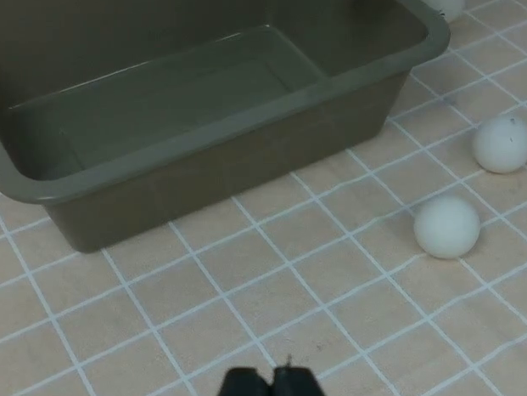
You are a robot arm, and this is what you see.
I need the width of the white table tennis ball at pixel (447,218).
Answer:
approx. 4 cm
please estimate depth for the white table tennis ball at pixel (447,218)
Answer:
approx. 48 cm
